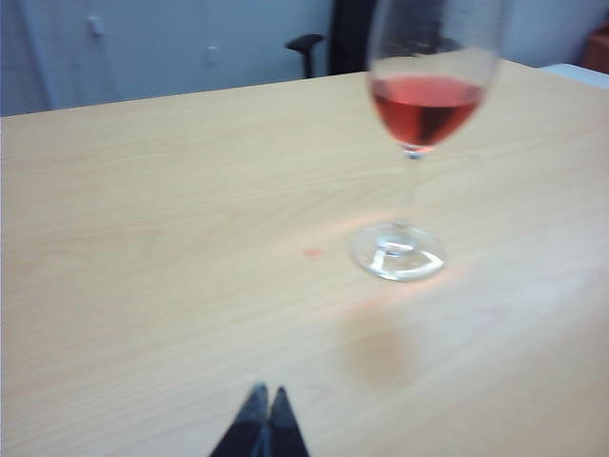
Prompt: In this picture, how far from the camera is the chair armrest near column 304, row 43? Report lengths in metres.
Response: Roughly 1.637 m

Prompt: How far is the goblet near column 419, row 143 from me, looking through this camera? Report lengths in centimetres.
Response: Roughly 27.5 cm

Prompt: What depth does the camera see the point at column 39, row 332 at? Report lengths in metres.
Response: Roughly 0.279 m

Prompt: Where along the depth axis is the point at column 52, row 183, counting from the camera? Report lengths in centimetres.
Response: Roughly 44.0 cm

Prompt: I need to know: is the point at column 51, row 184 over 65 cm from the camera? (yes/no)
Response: No

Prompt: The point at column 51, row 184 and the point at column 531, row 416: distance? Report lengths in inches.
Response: Roughly 18.0 in

